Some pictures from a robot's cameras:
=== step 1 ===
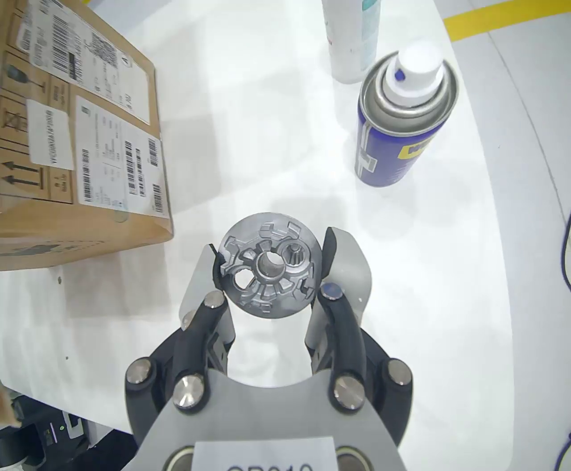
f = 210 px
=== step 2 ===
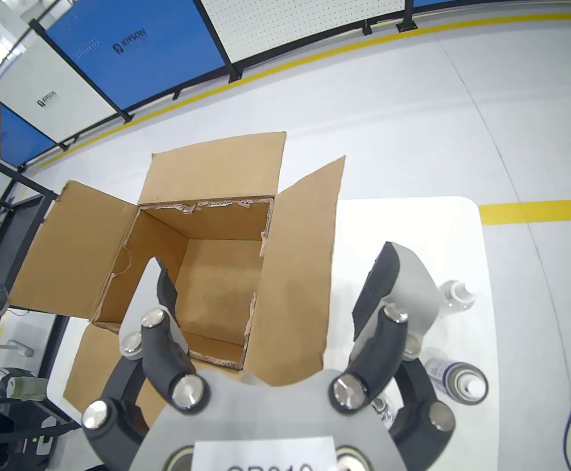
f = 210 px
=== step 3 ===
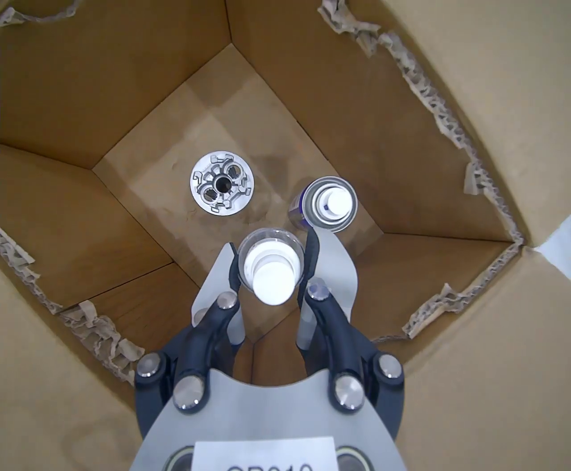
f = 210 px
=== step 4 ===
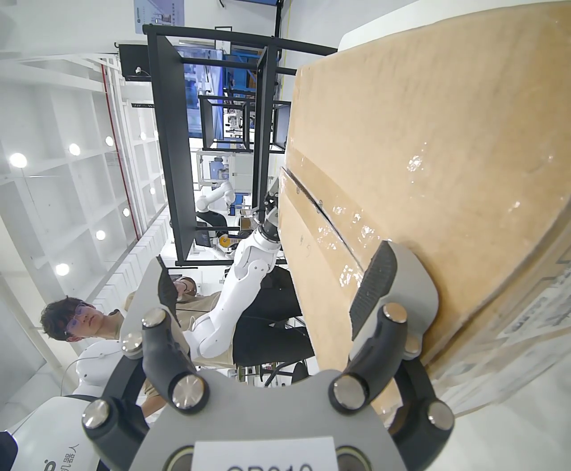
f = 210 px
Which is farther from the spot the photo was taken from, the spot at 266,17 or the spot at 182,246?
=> the spot at 266,17
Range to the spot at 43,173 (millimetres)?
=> ~3108mm
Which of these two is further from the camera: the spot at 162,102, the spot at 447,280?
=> the spot at 162,102
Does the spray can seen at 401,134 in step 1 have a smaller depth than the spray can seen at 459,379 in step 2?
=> yep
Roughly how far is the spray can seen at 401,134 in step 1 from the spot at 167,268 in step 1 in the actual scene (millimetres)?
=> ~267mm
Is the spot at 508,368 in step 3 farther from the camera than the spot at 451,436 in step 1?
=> nope
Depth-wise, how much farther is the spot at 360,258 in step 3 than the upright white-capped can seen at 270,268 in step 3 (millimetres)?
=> ~159mm
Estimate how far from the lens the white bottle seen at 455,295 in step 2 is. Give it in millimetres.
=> ~240mm
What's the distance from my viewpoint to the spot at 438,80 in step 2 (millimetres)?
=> ~1211mm
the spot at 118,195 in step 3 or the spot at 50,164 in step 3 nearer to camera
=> the spot at 50,164 in step 3
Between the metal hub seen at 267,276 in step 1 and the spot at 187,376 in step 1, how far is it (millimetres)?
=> ~56mm
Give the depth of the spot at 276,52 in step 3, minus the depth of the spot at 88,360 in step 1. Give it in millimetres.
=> -146mm
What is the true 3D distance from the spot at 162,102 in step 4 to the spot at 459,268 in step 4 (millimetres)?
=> ~810mm
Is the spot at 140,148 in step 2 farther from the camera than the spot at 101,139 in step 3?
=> yep
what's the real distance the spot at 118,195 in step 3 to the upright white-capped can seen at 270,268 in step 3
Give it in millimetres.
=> ~240mm
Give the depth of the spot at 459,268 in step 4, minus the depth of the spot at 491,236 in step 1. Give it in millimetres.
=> -84mm
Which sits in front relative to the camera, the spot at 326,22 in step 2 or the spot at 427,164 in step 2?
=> the spot at 427,164 in step 2
